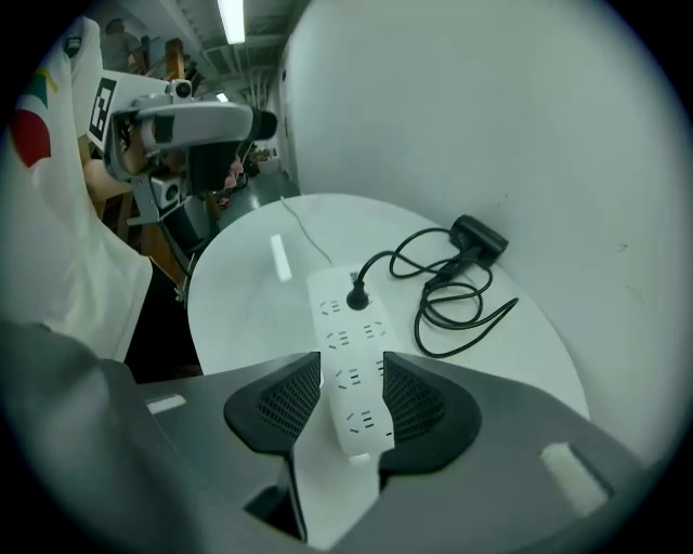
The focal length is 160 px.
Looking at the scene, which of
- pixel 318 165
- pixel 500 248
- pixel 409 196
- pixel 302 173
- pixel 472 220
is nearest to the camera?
pixel 500 248

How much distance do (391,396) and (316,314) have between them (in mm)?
128

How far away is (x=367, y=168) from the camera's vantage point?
632 mm

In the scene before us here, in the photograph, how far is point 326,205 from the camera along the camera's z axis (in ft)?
1.385

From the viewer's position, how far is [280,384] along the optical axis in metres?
0.063

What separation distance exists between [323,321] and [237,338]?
11.9cm

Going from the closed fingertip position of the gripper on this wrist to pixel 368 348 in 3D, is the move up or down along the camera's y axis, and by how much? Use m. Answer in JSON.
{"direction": "down", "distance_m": 0.027}

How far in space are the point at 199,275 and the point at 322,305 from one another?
0.252 metres

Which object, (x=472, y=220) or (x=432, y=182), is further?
(x=432, y=182)

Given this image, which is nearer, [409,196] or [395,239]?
[395,239]

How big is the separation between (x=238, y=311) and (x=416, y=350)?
248 millimetres

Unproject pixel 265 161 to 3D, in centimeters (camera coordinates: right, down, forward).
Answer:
(-158.3, -215.2, 255.6)

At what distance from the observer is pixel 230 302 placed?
21.5 centimetres

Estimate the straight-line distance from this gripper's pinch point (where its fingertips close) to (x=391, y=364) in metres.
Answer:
0.037

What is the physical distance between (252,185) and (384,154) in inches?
108.59

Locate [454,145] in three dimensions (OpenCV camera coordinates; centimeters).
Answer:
(25.5, -31.3, 29.4)

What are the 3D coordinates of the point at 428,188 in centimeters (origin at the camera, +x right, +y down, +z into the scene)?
(23.0, -24.9, 41.6)

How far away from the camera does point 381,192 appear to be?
1.961 ft

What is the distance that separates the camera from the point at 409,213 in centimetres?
41.9

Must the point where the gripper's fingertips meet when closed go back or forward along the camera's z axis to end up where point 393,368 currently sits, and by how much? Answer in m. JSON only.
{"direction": "back", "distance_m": 0.022}

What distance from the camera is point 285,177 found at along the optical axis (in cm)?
250.4

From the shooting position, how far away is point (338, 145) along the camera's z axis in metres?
0.759

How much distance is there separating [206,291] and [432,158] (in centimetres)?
59.8

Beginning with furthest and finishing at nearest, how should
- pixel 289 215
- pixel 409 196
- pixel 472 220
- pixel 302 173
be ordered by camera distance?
pixel 302 173 → pixel 409 196 → pixel 289 215 → pixel 472 220

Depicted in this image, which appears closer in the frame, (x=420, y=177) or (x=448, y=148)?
(x=448, y=148)

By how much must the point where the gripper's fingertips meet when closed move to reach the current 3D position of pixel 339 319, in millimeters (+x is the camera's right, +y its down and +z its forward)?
(-4, 0, 82)

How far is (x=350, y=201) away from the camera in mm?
440
